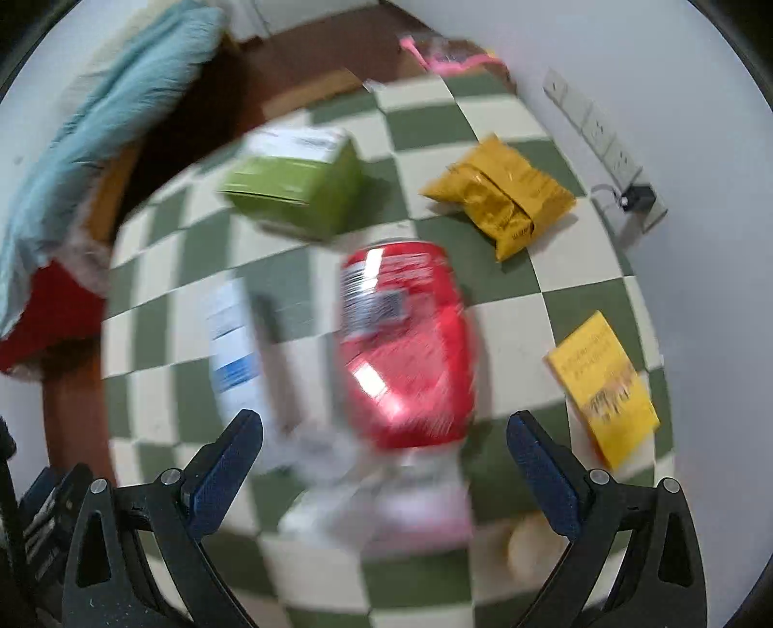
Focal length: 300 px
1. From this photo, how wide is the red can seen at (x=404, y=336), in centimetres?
6.8 centimetres.
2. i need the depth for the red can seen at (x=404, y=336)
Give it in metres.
0.144 metres.
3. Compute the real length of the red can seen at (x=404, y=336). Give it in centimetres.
10.5 centimetres.
